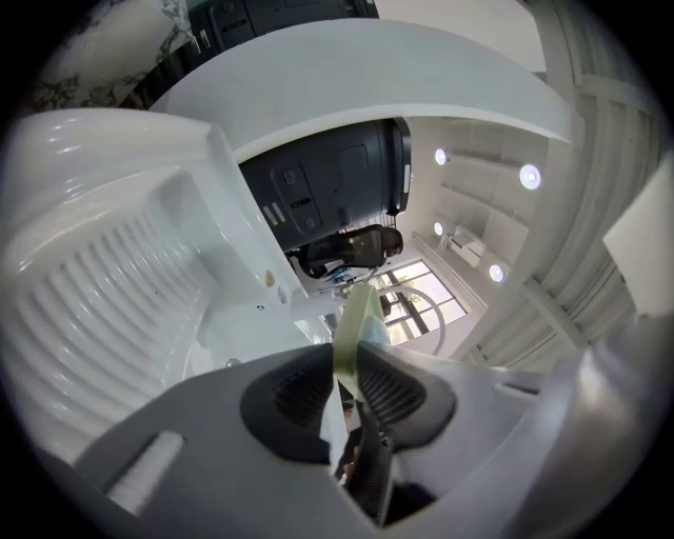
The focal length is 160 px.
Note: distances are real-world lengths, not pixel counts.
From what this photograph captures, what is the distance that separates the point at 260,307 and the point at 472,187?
6179 millimetres

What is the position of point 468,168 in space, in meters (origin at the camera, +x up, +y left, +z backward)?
(3.111, -3.991, -3.624)

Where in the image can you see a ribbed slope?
(99, 306)

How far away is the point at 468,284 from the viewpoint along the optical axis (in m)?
4.314

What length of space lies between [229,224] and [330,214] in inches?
20.43

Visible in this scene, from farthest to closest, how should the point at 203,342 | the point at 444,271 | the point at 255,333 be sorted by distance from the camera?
1. the point at 444,271
2. the point at 255,333
3. the point at 203,342

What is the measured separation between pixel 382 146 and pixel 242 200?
0.549 metres

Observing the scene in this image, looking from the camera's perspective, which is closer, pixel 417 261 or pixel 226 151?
pixel 226 151

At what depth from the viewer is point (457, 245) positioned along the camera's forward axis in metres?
4.688

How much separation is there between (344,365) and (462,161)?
20.607 feet

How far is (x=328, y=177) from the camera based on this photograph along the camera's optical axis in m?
0.560

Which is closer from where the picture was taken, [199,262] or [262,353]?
[199,262]

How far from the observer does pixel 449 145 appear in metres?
3.678

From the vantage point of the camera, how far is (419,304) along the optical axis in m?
5.274

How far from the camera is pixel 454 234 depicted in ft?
16.205

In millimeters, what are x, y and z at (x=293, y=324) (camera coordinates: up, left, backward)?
(-137, 112, -371)

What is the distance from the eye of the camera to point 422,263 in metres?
6.260

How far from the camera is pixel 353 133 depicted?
461 mm
